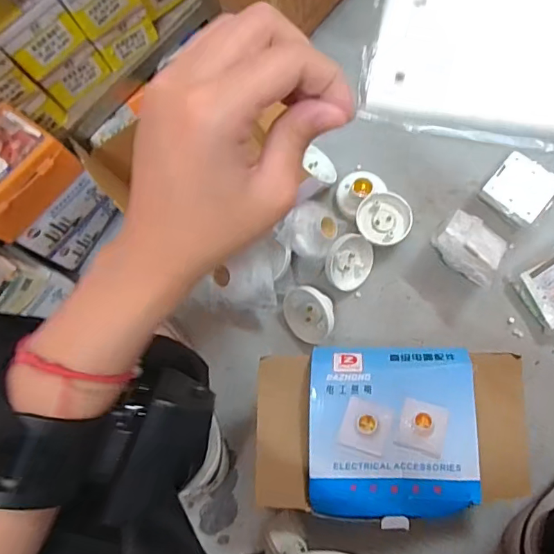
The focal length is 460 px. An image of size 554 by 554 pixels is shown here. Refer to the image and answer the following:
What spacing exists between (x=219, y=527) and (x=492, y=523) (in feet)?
1.129

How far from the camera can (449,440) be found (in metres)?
0.489

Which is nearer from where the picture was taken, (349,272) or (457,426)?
(457,426)

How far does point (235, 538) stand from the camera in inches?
23.71

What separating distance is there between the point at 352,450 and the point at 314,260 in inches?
9.91

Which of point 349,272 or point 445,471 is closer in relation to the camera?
point 445,471

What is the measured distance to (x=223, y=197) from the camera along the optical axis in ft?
0.565

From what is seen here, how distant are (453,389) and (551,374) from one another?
0.210 metres

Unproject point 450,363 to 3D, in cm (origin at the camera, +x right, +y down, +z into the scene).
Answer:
(20.1, 10.0, 51.3)

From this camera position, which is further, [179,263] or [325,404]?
[325,404]

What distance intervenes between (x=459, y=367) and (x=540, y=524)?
0.627 ft

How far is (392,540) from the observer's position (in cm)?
56.9

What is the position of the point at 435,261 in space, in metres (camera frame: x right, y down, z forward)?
(0.233, -0.023, 0.646)

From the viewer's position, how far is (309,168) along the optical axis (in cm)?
67.0

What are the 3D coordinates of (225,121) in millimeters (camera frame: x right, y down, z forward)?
(-16, -52, 158)

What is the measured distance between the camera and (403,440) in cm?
49.4

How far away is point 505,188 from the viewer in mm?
619

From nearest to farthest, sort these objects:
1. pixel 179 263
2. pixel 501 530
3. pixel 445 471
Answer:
pixel 179 263 < pixel 445 471 < pixel 501 530

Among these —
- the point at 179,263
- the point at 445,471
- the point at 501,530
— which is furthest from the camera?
the point at 501,530

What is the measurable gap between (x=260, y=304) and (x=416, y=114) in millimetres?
490

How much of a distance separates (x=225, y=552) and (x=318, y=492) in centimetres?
17.4

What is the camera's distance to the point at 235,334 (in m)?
0.675

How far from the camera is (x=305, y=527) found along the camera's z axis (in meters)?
0.580
